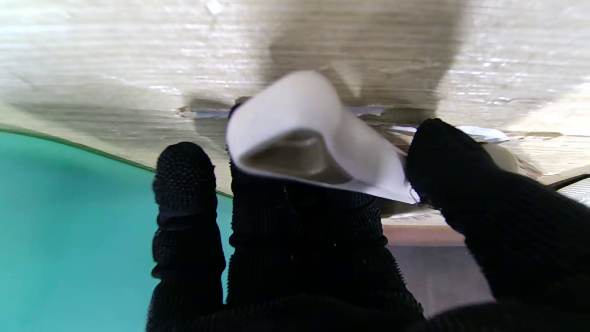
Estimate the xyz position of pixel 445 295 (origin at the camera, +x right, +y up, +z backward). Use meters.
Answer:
(0.239, -0.218, -0.414)

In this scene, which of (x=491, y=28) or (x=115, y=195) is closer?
(x=491, y=28)

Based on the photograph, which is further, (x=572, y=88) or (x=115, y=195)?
(x=115, y=195)

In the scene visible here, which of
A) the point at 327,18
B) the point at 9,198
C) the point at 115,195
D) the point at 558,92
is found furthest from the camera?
the point at 115,195

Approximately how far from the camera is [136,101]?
0.079 m

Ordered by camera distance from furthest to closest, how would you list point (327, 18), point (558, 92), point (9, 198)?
point (9, 198), point (558, 92), point (327, 18)

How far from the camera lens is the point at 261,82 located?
0.226 feet

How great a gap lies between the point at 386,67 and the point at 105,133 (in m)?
0.108

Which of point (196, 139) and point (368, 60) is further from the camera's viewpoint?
point (196, 139)

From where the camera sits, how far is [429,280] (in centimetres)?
42.2

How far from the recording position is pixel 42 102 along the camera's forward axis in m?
0.080

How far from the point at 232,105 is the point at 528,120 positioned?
0.330ft

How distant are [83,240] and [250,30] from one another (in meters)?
0.120

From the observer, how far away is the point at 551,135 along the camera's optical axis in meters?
0.096

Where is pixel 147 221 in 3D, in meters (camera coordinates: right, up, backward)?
(-0.082, -0.031, -0.134)

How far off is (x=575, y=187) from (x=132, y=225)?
26.0 cm

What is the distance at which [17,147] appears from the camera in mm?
99

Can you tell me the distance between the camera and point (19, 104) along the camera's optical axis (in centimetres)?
8.1

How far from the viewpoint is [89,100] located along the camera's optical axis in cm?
7.9

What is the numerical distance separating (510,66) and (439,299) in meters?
0.464

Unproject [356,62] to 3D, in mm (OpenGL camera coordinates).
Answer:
(14, 25, -62)

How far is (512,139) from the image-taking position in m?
0.100

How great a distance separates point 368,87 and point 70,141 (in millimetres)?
126
